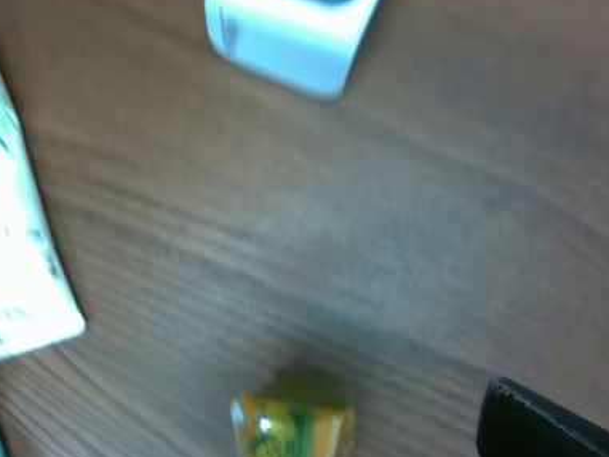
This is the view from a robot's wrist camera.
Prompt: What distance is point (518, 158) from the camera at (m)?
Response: Point (518, 158) sits about 0.316 metres away.

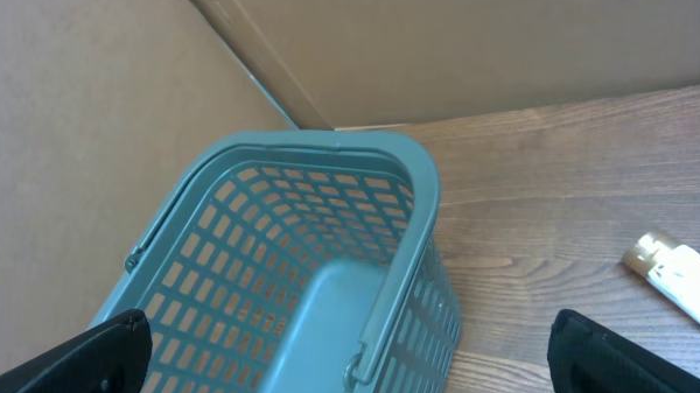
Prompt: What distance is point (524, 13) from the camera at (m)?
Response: Point (524, 13) sits about 0.493 metres away.

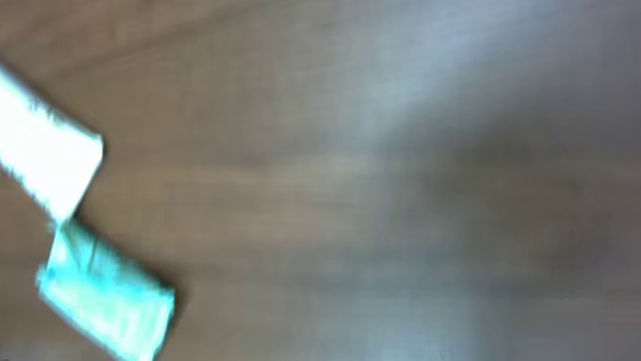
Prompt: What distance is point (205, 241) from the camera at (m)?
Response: Point (205, 241) sits about 0.347 metres away.

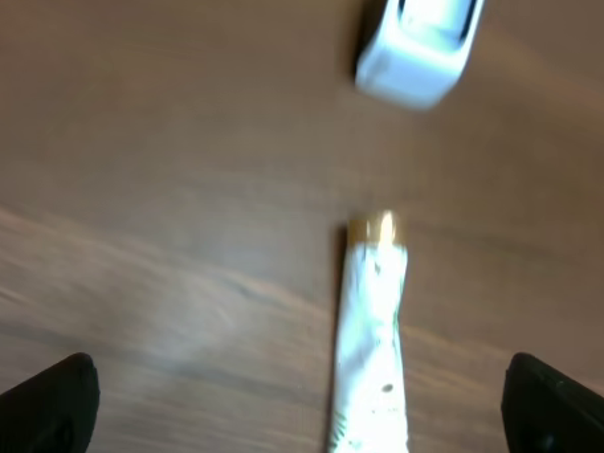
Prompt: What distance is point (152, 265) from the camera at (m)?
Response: Point (152, 265) sits about 0.312 metres away.

